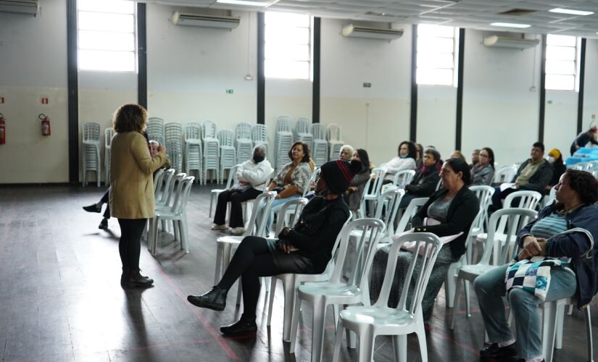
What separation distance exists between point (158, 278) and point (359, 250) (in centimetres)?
213

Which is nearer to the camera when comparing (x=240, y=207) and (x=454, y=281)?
(x=454, y=281)

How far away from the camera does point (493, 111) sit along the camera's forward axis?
15.4 m

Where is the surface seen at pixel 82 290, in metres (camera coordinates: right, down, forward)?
(-1.53, 0.78, 4.28)

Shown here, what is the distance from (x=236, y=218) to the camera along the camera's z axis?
6.59 metres

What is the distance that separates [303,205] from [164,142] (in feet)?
28.2

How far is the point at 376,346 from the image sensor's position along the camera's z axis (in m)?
3.21

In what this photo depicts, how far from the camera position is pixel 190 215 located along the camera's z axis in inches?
311

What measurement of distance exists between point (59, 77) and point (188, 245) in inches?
281

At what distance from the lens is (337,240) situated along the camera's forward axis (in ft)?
10.7

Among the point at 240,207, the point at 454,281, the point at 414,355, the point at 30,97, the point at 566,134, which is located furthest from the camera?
the point at 566,134

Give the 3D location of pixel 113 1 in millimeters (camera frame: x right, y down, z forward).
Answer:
(-3613, -3493, 11766)

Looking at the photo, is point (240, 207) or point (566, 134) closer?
point (240, 207)

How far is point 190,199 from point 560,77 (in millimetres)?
11299

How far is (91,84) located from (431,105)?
7.81m

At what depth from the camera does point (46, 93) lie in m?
11.4

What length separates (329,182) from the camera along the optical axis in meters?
3.34

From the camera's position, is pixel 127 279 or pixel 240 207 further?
pixel 240 207

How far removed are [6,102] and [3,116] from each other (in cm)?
26

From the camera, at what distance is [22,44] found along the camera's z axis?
36.8ft

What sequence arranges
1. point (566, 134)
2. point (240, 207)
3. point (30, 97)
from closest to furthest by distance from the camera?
point (240, 207)
point (30, 97)
point (566, 134)

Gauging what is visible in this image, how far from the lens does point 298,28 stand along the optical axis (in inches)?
522

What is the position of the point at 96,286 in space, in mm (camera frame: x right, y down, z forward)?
(-1470, 766, 4391)
